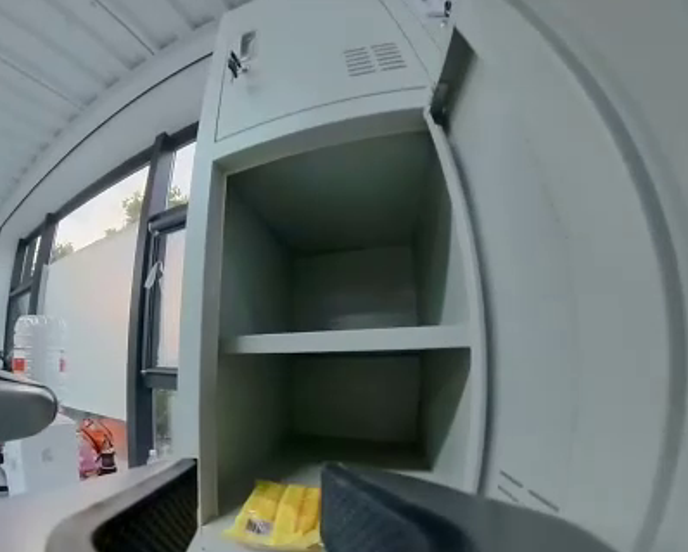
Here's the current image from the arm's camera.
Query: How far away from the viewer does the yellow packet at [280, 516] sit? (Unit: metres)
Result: Approximately 0.178 metres.
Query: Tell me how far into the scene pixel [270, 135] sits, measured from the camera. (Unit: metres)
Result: Maybe 0.278 metres.
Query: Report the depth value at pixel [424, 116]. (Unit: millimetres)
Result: Pixel [424, 116] sits about 266 millimetres away.
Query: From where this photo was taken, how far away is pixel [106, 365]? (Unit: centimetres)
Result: 104.8 centimetres from the camera.
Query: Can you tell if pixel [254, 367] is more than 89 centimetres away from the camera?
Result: no
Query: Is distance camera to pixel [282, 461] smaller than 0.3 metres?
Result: no
